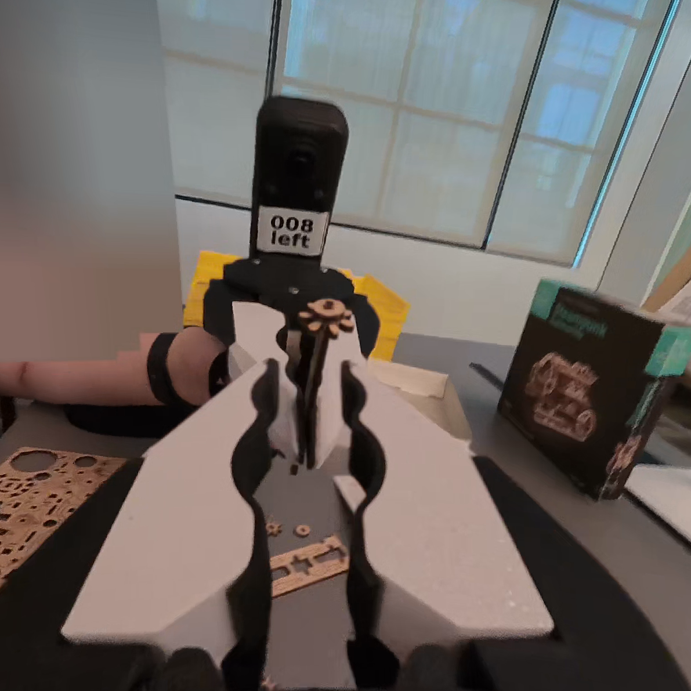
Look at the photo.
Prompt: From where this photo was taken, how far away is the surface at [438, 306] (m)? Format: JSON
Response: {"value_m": 3.318}

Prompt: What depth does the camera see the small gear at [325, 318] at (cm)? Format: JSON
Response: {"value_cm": 14.5}

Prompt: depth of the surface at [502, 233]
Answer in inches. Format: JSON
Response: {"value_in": 131.3}

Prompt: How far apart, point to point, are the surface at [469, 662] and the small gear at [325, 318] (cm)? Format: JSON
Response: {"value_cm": 10.2}

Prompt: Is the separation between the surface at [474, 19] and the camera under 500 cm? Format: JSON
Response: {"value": true}

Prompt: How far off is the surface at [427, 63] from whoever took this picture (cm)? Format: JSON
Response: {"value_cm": 293.2}

